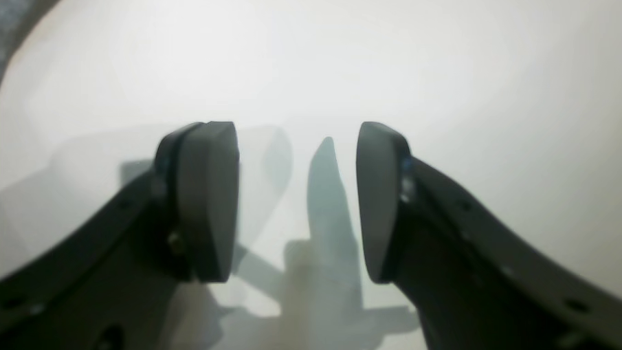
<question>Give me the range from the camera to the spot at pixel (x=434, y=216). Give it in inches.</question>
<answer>2.9 in.</answer>
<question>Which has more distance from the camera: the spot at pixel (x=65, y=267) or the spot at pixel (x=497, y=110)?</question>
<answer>The spot at pixel (x=497, y=110).</answer>
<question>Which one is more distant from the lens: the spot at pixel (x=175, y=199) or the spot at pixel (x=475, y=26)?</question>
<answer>The spot at pixel (x=475, y=26).</answer>
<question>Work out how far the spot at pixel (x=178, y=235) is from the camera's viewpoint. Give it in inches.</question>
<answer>3.3 in.</answer>
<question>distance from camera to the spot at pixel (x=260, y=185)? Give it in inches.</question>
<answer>5.4 in.</answer>
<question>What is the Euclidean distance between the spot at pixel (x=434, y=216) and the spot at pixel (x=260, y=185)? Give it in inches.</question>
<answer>3.0 in.</answer>
